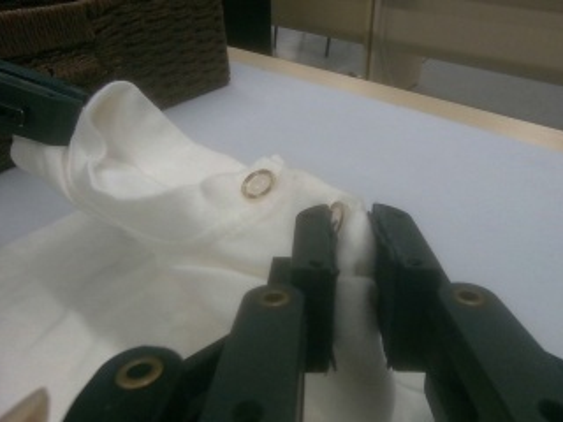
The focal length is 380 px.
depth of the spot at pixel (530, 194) about 28.0 cm
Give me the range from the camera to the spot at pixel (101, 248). about 26.0 cm
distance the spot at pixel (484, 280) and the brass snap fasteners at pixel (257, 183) about 15.9 cm
